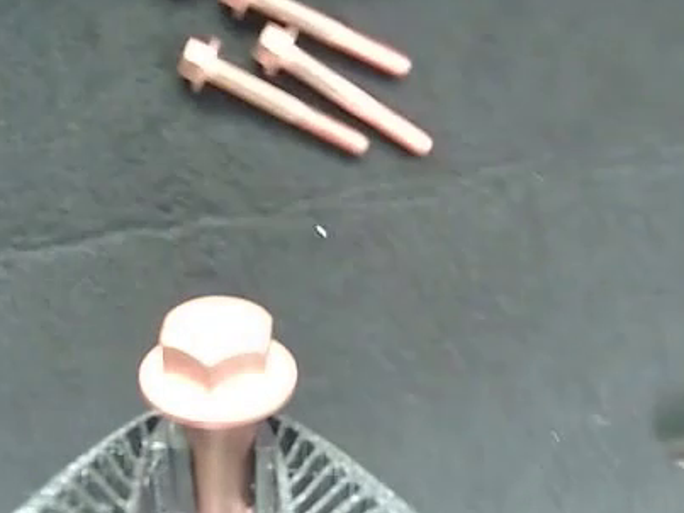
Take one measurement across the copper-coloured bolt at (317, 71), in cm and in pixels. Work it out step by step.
True size ~ 7.3 cm
Endpoints: (260, 41), (417, 126)
Apparent size = sqrt((417 - 260)**2 + (126 - 41)**2) = 179 px
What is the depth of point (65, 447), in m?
0.29
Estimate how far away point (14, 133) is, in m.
0.29
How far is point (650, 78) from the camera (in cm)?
32.5
